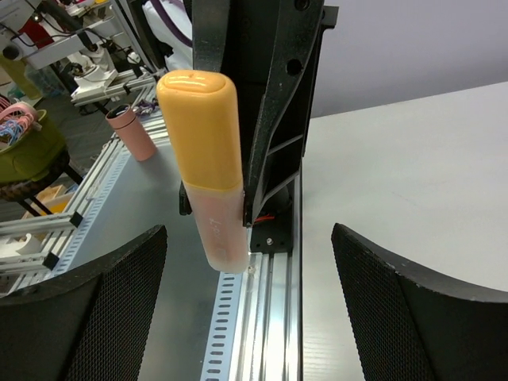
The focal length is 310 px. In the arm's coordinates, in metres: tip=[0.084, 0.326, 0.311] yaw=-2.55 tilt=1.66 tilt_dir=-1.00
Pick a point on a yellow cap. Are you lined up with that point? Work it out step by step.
Yellow cap: at (198, 105)
Spot straight below the gripper: (248, 234)
Gap right in the image ≈ 0.009 m (measured parallel to the ground, though from here the point appears left of the landing spot)
Gap up in the image ≈ -0.014 m (measured parallel to the ground, though from here the point appears above the landing spot)
Image right, in the arm's axes = (cos(yaw), sin(yaw)) = (cos(-2.55), sin(-2.55)) = (-0.830, -0.558)
Image up, in the arm's axes = (-sin(yaw), cos(yaw)) = (0.558, -0.830)
Move = gap right × image right + gap up × image up = 0.009 × (-0.830, -0.558) + (-0.014) × (0.558, -0.830) = (-0.015, 0.007) m
New position = tip + move = (0.084, 0.326) + (-0.015, 0.007) = (0.069, 0.333) m
Distance to move = √((-0.015)² + 0.007²) = 0.017 m
Lined up (within 0.02 m)? 0.017 < 0.02, so yes
